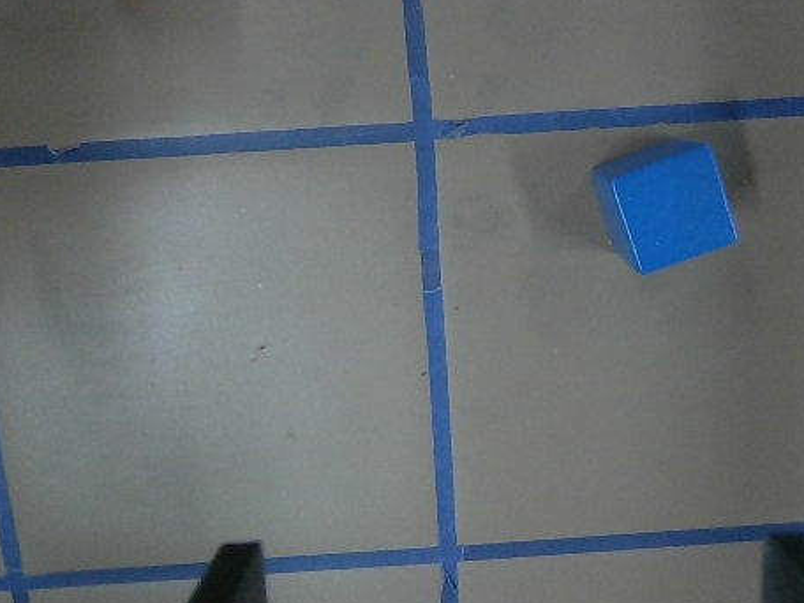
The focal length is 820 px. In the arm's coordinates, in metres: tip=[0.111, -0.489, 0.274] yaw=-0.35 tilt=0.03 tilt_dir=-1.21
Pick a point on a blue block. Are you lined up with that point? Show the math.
Blue block: at (662, 194)
Going straight down, the gripper lands at: (460, 298)
Error right in the image ≈ 0.091 m
Error up in the image ≈ 0.056 m
Image right, in the arm's axes = (cos(yaw), sin(yaw)) = (cos(-0.35), sin(-0.35)) = (0.939, -0.343)
Image up, in the arm's axes = (-sin(yaw), cos(yaw)) = (0.343, 0.939)
Move = error right * image right + error up * image up = 0.091 * (0.939, -0.343) + 0.056 * (0.343, 0.939) = (0.105, 0.021) m
Goal = tip + move = (0.111, -0.489) + (0.105, 0.021) = (0.216, -0.468) m
Length of the move = sqrt(0.105^2 + 0.021^2) = 0.107 m
Lined up (within 0.02 m)? 0.107 >= 0.02, so no
